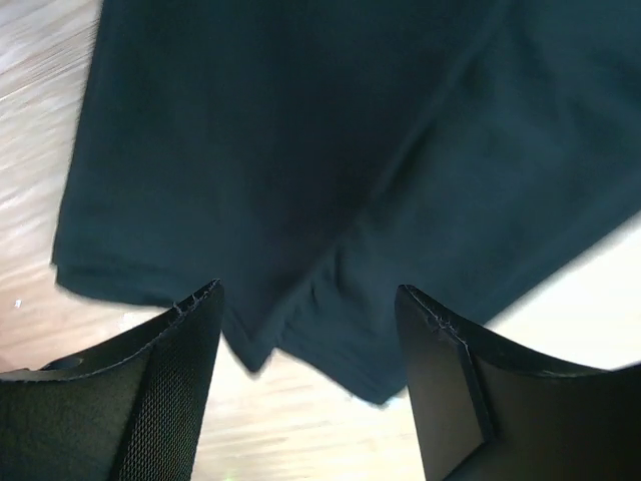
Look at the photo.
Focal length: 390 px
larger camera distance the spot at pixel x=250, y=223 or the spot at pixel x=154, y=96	The spot at pixel x=250, y=223
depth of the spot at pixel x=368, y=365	229 mm
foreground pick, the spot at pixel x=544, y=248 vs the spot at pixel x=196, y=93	The spot at pixel x=196, y=93
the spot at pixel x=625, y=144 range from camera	141 mm
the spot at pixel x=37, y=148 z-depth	161 mm
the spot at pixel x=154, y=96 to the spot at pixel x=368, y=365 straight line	175 mm
